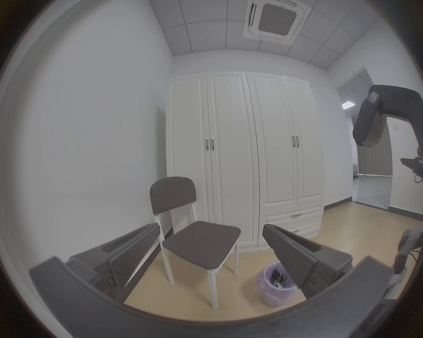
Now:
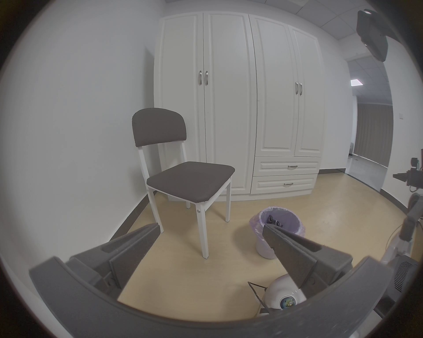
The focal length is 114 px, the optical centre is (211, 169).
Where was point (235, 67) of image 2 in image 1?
[237, 132]
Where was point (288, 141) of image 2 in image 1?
[290, 193]
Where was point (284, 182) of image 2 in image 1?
[290, 230]
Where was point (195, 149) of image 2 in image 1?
[204, 211]
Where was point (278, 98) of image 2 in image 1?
[277, 155]
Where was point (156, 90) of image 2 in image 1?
[168, 154]
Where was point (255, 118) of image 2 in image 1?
[258, 177]
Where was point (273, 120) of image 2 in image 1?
[274, 177]
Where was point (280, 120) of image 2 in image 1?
[280, 176]
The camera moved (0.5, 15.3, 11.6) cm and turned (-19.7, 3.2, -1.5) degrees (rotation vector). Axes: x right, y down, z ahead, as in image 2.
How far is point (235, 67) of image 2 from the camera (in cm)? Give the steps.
In image 1: (237, 132)
Lens distortion: too large to triangulate
Depth ≈ 66.5 cm
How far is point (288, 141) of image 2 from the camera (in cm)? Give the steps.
In image 1: (290, 193)
Lens distortion: too large to triangulate
Depth ≈ 85.4 cm
